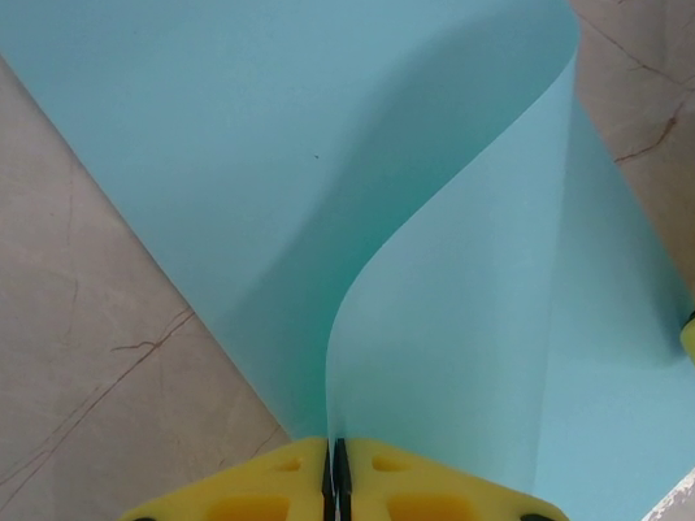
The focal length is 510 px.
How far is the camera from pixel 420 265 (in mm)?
101

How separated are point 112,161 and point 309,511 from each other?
0.067 metres

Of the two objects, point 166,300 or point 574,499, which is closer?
point 166,300

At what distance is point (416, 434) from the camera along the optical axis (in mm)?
103

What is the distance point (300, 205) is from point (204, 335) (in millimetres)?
31

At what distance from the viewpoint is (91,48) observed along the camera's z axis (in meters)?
0.089

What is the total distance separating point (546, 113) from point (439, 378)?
6.2 centimetres

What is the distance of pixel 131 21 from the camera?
0.091 metres

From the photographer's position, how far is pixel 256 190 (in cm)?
9.7

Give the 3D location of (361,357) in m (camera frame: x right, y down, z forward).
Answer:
(0.003, 0.019, 0.099)

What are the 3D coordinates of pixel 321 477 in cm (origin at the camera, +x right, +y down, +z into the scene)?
(-0.4, 3.1, 7.2)

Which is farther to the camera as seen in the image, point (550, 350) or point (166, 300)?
point (550, 350)

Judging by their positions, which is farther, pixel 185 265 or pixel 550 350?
pixel 550 350

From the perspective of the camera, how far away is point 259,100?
3.83 inches

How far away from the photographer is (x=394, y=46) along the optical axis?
105 millimetres

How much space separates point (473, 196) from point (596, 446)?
0.214 feet

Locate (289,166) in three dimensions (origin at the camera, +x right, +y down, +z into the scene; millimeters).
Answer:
(-11, -18, 99)

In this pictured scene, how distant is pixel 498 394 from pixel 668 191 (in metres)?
0.066

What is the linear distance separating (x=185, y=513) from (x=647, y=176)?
121 mm

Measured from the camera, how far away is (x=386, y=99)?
10.4 cm

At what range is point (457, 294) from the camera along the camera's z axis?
10.4 cm
